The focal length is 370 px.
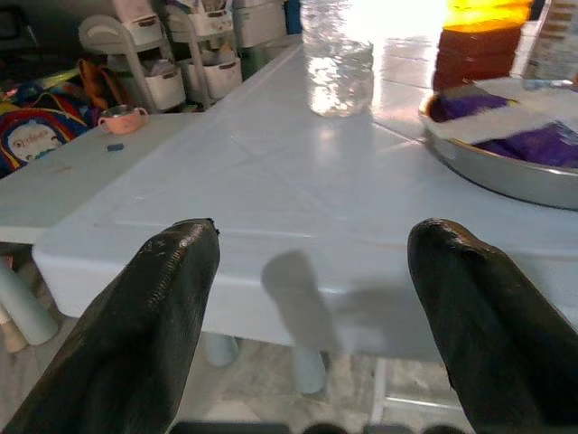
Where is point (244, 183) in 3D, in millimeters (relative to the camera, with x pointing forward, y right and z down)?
(260, -34, -23)

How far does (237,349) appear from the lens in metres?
1.01

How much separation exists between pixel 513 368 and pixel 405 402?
2.737ft

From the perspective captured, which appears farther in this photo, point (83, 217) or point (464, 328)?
point (83, 217)

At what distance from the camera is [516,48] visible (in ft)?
1.04

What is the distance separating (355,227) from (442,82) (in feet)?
0.73

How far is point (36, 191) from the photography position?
90.1cm

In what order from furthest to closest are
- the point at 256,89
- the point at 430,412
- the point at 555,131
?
the point at 430,412 → the point at 256,89 → the point at 555,131

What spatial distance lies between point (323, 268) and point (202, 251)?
9.4 cm

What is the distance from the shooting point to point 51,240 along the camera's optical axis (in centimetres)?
21.6

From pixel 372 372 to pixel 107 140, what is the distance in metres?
1.05

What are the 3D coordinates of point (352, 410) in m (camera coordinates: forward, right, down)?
(0.878, 0.143, 0.458)

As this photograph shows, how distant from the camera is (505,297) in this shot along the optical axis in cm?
6.4

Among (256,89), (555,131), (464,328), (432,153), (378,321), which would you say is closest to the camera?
(464,328)

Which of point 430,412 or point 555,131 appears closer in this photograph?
point 555,131

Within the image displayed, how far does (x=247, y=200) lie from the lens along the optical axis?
0.24 metres

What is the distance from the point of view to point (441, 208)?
21.1 centimetres

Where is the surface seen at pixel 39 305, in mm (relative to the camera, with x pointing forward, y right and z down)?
(1089, -746, 260)

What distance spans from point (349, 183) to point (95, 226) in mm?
161

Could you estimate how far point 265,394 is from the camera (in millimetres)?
925

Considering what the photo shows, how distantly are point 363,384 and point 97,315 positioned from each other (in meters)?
0.98

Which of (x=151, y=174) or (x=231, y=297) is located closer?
(x=231, y=297)

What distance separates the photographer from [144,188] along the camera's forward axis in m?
0.27
